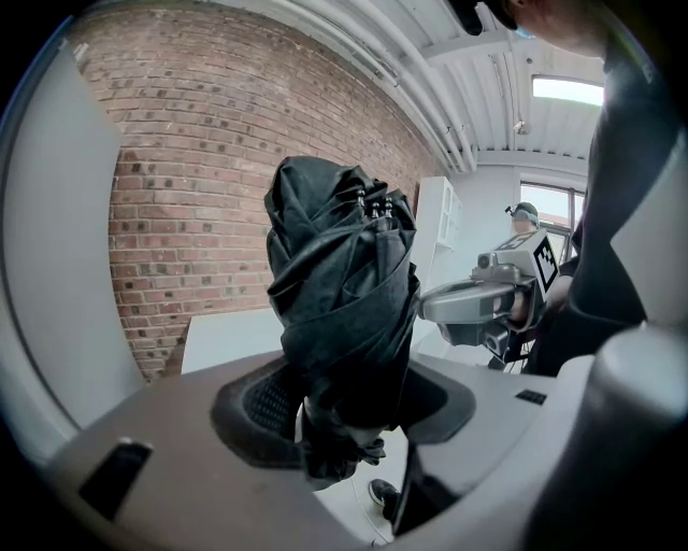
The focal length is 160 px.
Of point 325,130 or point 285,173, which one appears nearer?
point 285,173

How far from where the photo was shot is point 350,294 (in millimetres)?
73

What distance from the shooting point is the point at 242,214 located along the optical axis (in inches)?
25.19

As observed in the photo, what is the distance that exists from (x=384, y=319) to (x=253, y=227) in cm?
79.7

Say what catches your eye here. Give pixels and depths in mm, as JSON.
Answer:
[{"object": "umbrella", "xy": [344, 311], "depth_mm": 70}]

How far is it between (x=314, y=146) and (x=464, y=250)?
262.5 centimetres

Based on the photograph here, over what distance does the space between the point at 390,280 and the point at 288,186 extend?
70 millimetres

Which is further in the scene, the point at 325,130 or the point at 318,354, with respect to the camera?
the point at 325,130

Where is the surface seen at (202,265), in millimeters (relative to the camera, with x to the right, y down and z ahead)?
(-622, -31, 570)

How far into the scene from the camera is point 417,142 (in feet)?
4.85

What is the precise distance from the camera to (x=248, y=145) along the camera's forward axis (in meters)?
0.56

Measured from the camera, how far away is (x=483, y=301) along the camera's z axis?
0.13 m

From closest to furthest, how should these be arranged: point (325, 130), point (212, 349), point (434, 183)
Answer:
point (212, 349) < point (325, 130) < point (434, 183)

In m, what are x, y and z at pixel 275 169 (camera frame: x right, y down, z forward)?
(-0.341, -0.505, 0.678)

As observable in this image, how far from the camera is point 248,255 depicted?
0.70 meters

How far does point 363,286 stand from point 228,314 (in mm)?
853

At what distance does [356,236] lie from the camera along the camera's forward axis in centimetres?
7.2

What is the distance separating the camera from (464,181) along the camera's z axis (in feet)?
7.17
